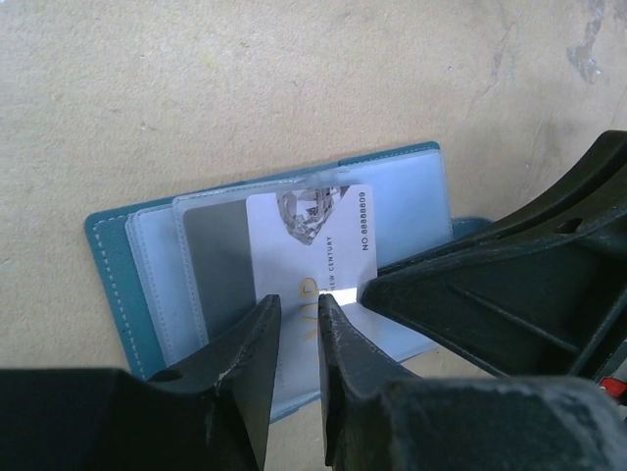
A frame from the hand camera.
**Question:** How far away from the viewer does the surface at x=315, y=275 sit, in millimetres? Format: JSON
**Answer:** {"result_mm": 157}

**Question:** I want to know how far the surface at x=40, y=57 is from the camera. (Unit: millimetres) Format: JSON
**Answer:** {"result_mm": 120}

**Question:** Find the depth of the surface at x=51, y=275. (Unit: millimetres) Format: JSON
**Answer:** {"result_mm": 127}

